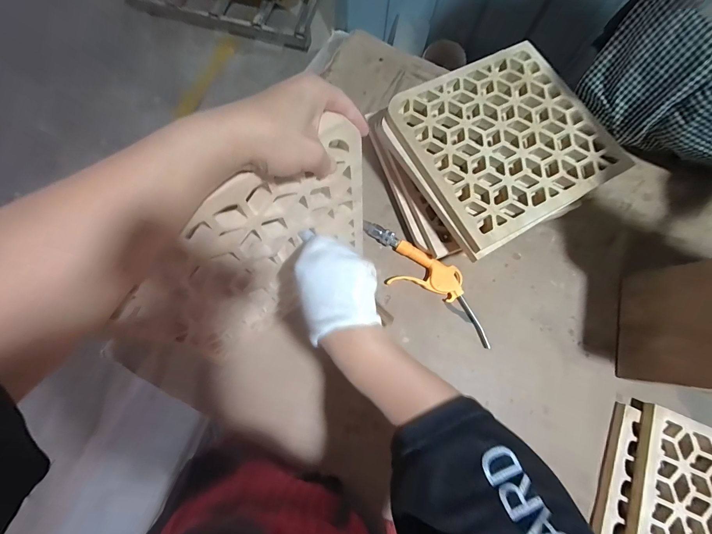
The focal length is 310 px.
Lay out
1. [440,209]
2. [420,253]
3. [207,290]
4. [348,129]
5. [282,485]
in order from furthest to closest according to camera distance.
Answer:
[420,253], [440,209], [282,485], [207,290], [348,129]

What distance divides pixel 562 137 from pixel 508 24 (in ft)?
4.528

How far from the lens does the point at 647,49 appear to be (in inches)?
20.82

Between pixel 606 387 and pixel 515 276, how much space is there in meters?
0.242

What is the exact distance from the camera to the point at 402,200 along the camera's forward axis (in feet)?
1.802

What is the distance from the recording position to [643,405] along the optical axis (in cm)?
51.4

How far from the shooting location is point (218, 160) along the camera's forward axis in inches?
7.59

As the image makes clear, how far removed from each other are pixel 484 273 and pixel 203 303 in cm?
45.6

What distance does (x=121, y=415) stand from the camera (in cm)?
133.3

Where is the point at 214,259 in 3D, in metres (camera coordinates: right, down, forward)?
(-0.134, -0.007, 0.290)

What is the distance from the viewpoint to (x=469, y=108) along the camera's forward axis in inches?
20.25

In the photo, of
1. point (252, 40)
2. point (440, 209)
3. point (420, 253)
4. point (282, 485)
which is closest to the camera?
point (282, 485)

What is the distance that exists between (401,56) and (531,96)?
1.081 ft

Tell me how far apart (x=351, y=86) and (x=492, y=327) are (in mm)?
563

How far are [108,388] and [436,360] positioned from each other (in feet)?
4.849

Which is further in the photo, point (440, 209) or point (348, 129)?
point (440, 209)

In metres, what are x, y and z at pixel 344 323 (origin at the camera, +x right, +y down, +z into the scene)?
(-0.010, 0.052, 0.285)

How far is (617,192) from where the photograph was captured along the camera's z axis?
629mm

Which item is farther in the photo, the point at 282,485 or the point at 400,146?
the point at 400,146

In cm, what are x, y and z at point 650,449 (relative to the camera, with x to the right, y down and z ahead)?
(46.0, 28.4, 47.9)

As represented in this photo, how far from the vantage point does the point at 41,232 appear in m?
0.151

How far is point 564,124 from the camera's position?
0.511m
